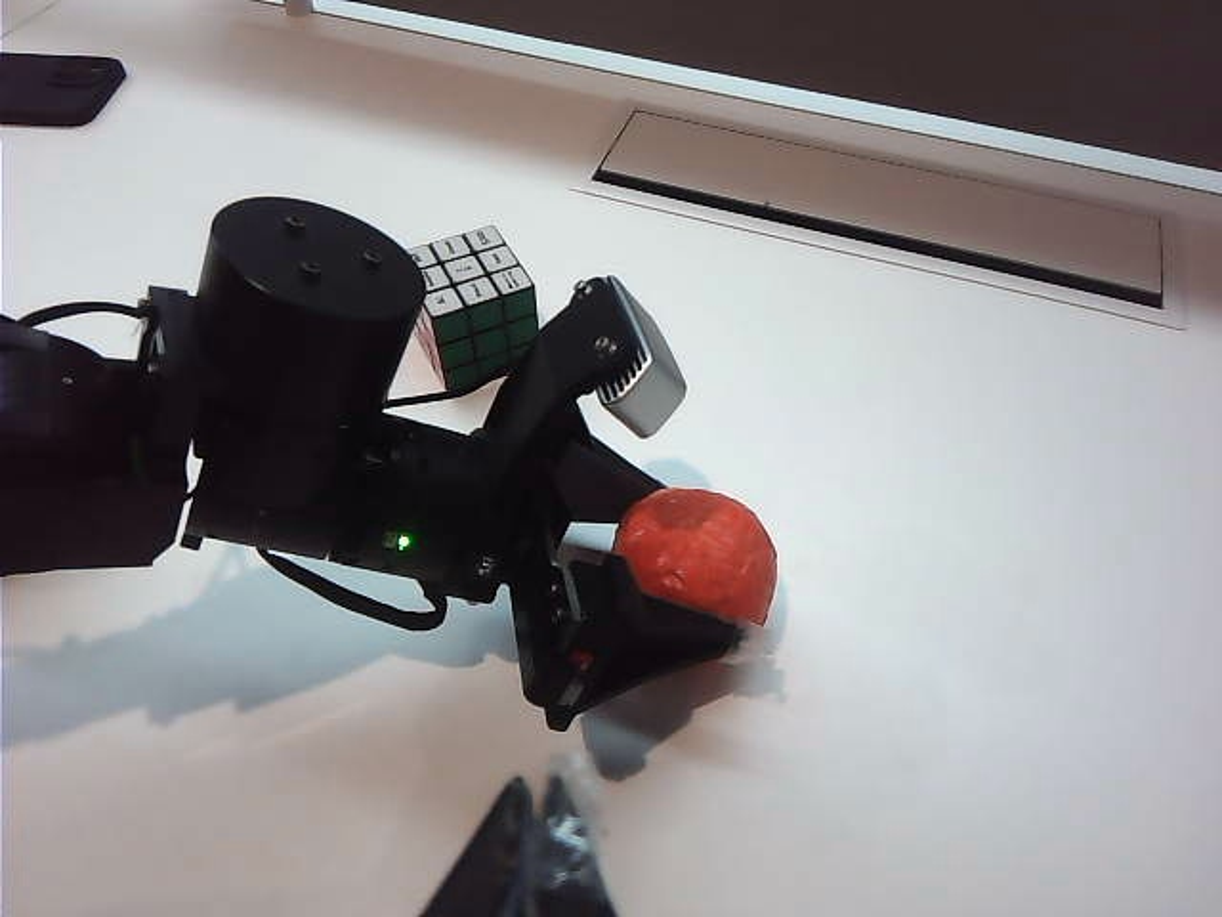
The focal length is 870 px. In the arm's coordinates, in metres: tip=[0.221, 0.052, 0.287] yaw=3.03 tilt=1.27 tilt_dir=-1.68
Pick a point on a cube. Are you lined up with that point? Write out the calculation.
Cube: pixel (478, 323)
Going straight down, the gripper lands: below the image
Offset right in the image ≈ -0.071 m
Offset up in the image ≈ 0.311 m
Image right, in the arm's axes = (cos(yaw), sin(yaw)) = (cos(3.03), sin(3.03)) = (-0.994, 0.111)
Image up, in the arm's axes = (-sin(yaw), cos(yaw)) = (-0.111, -0.994)
Move = offset right · image right + offset up · image up = -0.071 · (-0.994, 0.111) + 0.311 · (-0.111, -0.994) = (0.036, -0.317) m
New position = tip + move = (0.221, 0.052) + (0.036, -0.317) = (0.257, -0.265) m
Distance to move = √(0.036² + (-0.317)²) = 0.319 m
Lined up (within 0.02 m)? 0.319 ≥ 0.02, so no
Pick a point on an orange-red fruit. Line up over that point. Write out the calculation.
Orange-red fruit: pixel (697, 549)
Going straight down, the gripper lands: below the image
Offset right in the image ≈ 0.036 m
Offset up in the image ≈ 0.159 m
Image right, in the arm's axes = (cos(yaw), sin(yaw)) = (cos(3.03), sin(3.03)) = (-0.994, 0.111)
Image up, in the arm's axes = (-sin(yaw), cos(yaw)) = (-0.111, -0.994)
Move = offset right · image right + offset up · image up = 0.036 · (-0.994, 0.111) + 0.159 · (-0.111, -0.994) = (-0.053, -0.154) m
New position = tip + move = (0.221, 0.052) + (-0.053, -0.154) = (0.168, -0.102) m
Distance to move = √((-0.053)² + (-0.154)²) = 0.163 m
Already lined up (within 0.02 m)? 0.163 ≥ 0.02, so no
